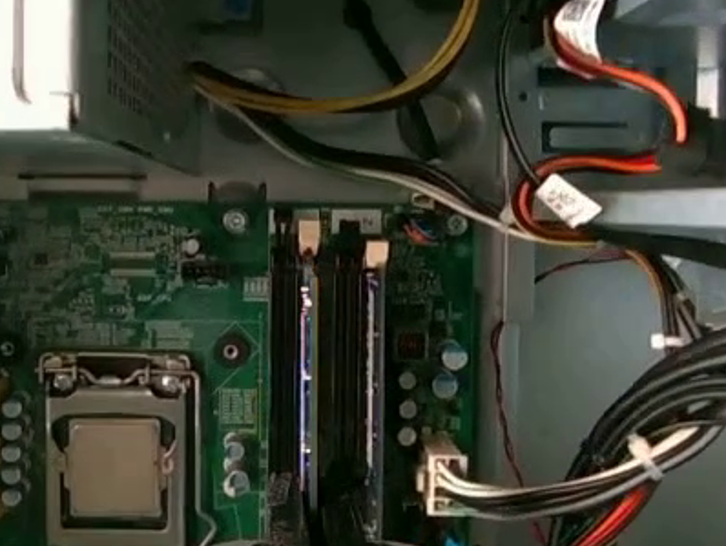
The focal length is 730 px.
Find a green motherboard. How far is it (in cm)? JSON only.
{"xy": [22, 386], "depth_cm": 24.0}
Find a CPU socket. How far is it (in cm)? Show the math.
Location: (119, 409)
Edges: (46, 453), (193, 450)
Span in pixels = √((193 - 46)² + (453 - 450)²) = 147 px
Physical span ≈ 4.8 cm
Distance = focal length · physical span / span in pixels = 730 · 4.8 / 147 = 23.8 cm
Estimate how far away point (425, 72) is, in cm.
20.4
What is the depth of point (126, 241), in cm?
24.2
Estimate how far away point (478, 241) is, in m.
0.245
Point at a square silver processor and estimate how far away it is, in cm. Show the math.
Location: (115, 451)
Edges: (114, 419), (114, 517)
Span in pixels = 517 - 419 = 98 px
Physical span ≈ 3.3 cm
Distance = focal length · physical span / span in pixels = 730 · 3.3 / 98 = 24.6 cm
